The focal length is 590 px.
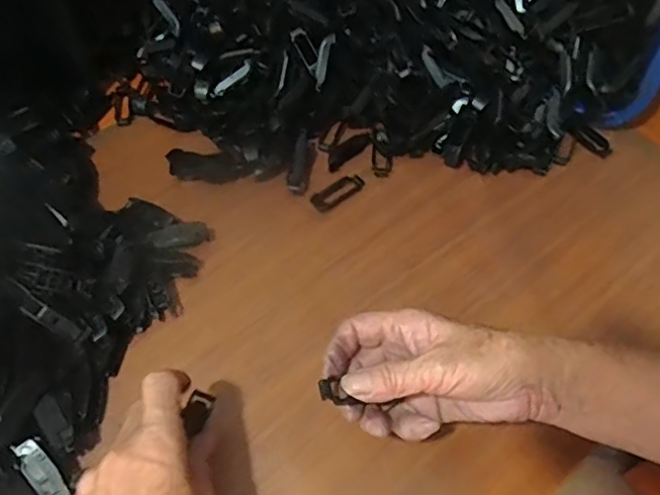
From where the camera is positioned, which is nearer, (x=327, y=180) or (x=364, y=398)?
(x=364, y=398)

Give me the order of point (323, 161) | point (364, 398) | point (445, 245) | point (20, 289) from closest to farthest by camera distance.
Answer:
point (364, 398)
point (20, 289)
point (445, 245)
point (323, 161)

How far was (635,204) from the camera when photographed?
21.22 inches

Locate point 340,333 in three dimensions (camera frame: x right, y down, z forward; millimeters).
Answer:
(6, 54, 367)

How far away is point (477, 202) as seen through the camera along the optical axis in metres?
0.535

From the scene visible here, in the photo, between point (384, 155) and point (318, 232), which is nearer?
point (318, 232)

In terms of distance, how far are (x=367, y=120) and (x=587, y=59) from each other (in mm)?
226

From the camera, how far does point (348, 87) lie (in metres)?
0.570

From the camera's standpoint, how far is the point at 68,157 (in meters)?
0.514

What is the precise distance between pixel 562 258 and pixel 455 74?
0.693 ft

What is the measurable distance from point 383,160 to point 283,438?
0.279m

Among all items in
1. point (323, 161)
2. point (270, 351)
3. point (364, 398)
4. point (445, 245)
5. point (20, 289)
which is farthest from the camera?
point (323, 161)

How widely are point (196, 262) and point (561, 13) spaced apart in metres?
0.434

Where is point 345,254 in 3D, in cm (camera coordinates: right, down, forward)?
(1.3, 0.6, 50.4)

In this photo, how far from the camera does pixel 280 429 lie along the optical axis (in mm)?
416

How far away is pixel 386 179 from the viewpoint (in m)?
0.553

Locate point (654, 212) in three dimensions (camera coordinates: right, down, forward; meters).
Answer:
(0.295, -0.032, 0.533)

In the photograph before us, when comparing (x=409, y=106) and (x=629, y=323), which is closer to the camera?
(x=629, y=323)

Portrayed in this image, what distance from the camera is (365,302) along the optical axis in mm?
479

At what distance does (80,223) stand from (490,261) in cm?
34.6

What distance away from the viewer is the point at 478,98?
57.4 cm

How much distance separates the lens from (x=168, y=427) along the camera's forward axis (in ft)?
1.038

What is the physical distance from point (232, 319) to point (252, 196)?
0.131 m
